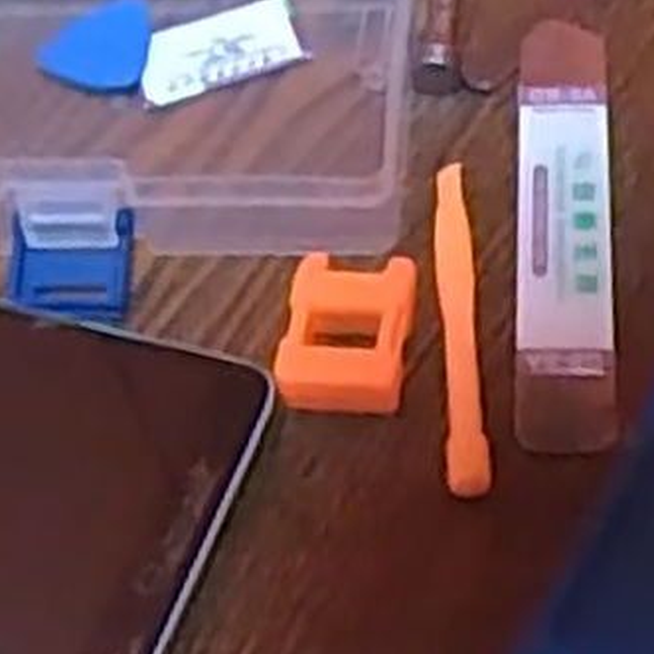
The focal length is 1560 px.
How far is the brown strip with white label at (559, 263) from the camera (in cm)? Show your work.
Edge pixels: (565, 21), (565, 455)
Physical span across the line of sight: about 9.6 cm
Span in pixels = 455 - 21 = 434 px
Distance from the camera = focal length * physical span / span in pixels = 1560 * 9.6 / 434 = 34.5 cm
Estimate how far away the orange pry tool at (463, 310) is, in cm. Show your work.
Edge pixels: (450, 164), (469, 500)
Physical span across the line of sight: about 7.1 cm
Span in pixels = sqrt((469 - 450)^2 + (500 - 164)^2) = 337 px
Distance from the camera = focal length * physical span / span in pixels = 1560 * 7.1 / 337 = 32.9 cm
